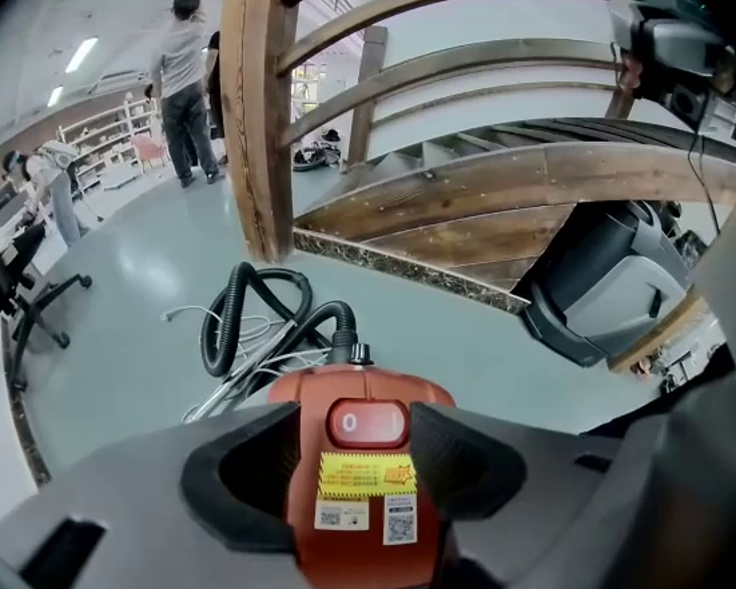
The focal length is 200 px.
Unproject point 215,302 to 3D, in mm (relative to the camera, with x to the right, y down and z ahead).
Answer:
(-535, 22, 602)

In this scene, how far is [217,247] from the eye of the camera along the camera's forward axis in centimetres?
83.6

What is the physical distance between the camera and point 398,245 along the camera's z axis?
798mm

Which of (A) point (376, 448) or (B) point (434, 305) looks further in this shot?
(B) point (434, 305)

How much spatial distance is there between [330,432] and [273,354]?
48.2 cm

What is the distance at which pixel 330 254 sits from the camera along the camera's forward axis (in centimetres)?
89.3

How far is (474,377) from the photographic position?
0.619 metres

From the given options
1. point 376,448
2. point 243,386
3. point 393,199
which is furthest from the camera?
point 393,199

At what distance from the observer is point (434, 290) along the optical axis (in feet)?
2.888

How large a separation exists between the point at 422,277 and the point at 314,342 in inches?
21.05

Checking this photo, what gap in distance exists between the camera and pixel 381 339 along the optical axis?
2.187 ft

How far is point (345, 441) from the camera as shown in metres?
0.105

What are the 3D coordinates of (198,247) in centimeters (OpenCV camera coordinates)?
(-85.0, -25.0, 81.9)

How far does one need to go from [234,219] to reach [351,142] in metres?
1.240

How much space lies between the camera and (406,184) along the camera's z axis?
62.8 centimetres

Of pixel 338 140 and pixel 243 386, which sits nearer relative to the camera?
pixel 243 386

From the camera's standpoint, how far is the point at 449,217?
0.667 metres

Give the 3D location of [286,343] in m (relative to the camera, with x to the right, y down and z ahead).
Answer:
(-0.231, 0.139, 0.534)

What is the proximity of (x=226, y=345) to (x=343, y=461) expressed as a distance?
14.08 inches

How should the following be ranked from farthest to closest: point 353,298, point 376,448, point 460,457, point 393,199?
point 353,298 > point 393,199 > point 376,448 > point 460,457

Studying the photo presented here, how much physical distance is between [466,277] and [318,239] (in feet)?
2.153

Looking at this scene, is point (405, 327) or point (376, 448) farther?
point (405, 327)

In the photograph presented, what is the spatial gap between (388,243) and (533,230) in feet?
1.811
